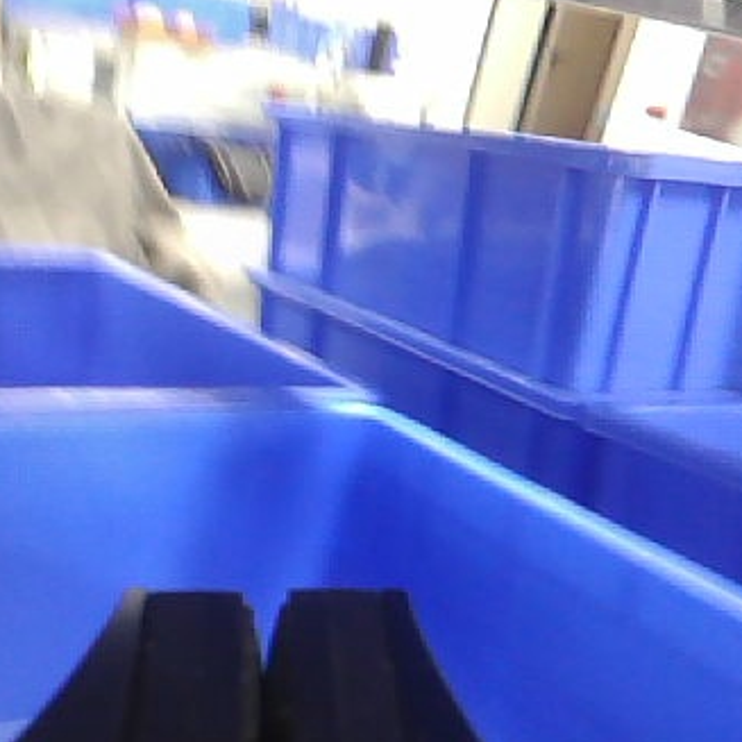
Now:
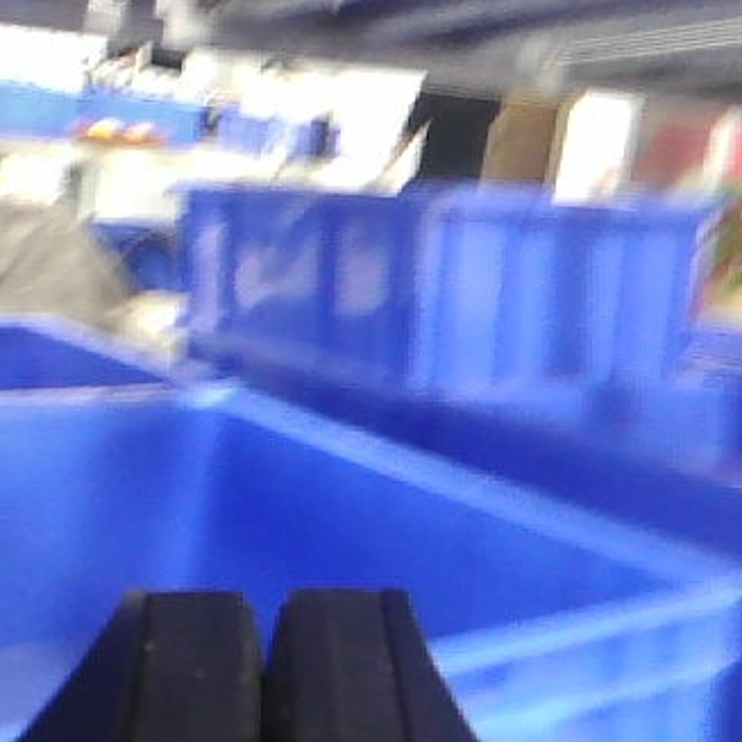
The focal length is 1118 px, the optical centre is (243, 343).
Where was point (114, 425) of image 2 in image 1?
[232, 442]
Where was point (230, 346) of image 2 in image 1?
[327, 307]
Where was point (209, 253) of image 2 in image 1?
[308, 192]
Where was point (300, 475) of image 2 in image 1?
[490, 542]
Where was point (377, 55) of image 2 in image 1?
out of view
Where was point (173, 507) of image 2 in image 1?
[292, 540]
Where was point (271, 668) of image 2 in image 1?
on the gripper
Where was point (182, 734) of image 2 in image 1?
on the gripper
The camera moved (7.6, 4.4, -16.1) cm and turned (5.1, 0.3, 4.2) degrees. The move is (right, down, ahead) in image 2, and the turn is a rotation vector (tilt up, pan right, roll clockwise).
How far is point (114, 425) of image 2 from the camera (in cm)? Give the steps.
Match in image 1: (232, 442)
Lens distortion: small
Corrected for the turn = (232, 442) rotated by (-5.1, -0.3, -4.2) degrees = (237, 544)
Parallax in x = 237 - 114 = 123 px
Pixels from centre = 237 - 243 = -6 px
Depth = (focal length * move right - pixels from centre * move ahead) / parallax = (1118 * 7.6 - (-6) * (-16.1)) / 123 = (8496.8 - 96.6) / 123 = 8400.2 / 123 = 68.3 cm
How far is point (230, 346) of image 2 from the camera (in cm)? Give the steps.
Match in image 1: (327, 307)
Lens distortion: small
Corrected for the turn = (327, 307) rotated by (-5.1, -0.3, -4.2) degrees = (322, 401)
Parallax in x = 322 - 230 = 92 px
Pixels from centre = 322 - 243 = 79 px
Depth = (focal length * move right - pixels from centre * move ahead) / parallax = (1118 * 7.6 - 79 * (-16.1)) / 92 = (8496.8 - (-1271.9)) / 92 = 9768.7 / 92 = 106.2 cm
